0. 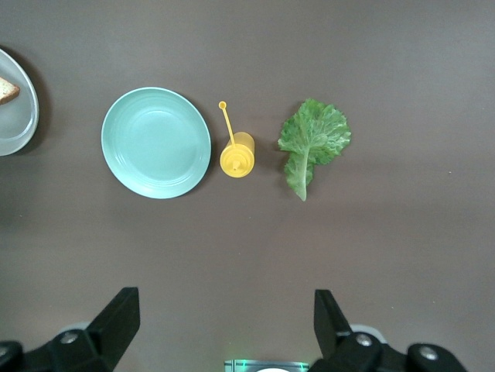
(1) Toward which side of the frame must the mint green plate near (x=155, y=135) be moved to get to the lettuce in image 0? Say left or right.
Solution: right
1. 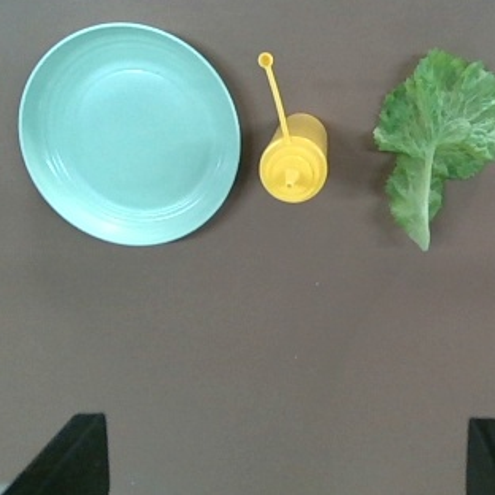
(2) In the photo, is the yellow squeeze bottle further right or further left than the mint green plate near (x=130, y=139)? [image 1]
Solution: right
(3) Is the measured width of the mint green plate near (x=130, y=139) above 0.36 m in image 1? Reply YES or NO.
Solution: NO
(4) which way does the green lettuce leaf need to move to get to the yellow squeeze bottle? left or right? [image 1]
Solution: left
